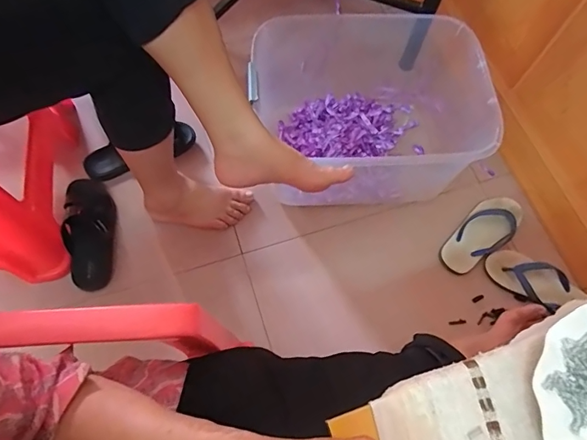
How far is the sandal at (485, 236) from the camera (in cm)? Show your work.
Opposite edges: (447, 268), (515, 200)
Physical size across the view ≈ 21.9 cm
Size in the image = √((515 - 447)² + (268 - 200)²) = 96 px
Focal length ≈ 430 px
Depth = focal length × physical size / size in the image = 430 × 21.9 / 96 = 98.1 cm
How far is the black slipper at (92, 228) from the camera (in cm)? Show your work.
Opposite edges: (93, 179), (83, 290)
Physical size across the view ≈ 24.2 cm
Size in the image = √((93 - 83)² + (290 - 179)²) = 111 px
Depth = focal length × physical size / size in the image = 430 × 24.2 / 111 = 93.7 cm
